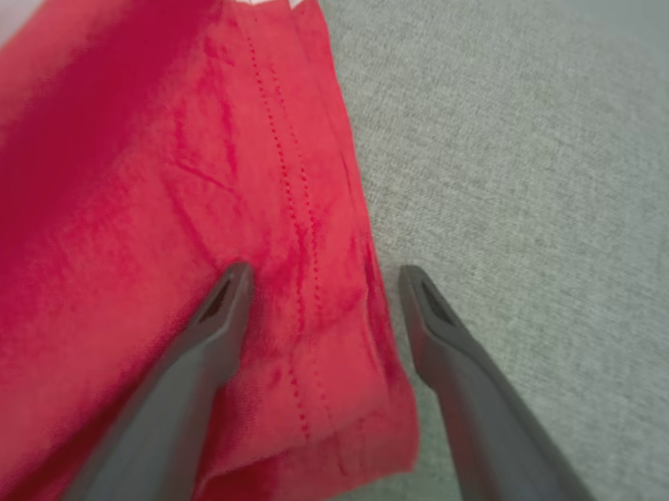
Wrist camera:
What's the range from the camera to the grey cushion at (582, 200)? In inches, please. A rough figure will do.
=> Approximately 5in
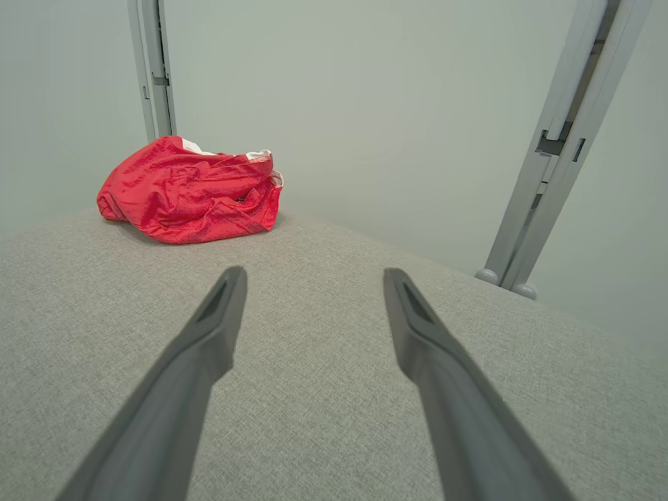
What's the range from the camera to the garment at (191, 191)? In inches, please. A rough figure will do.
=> Approximately 16in
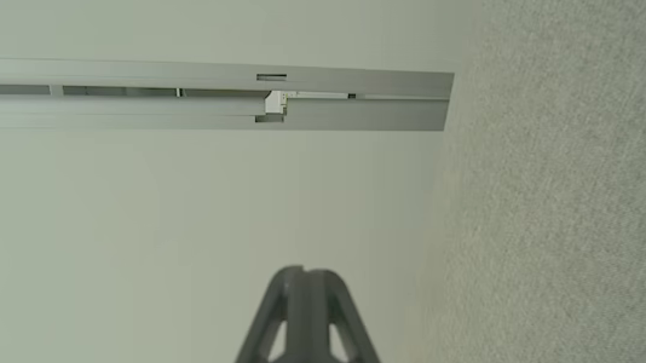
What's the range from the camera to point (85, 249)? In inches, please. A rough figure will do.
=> Approximately 29in
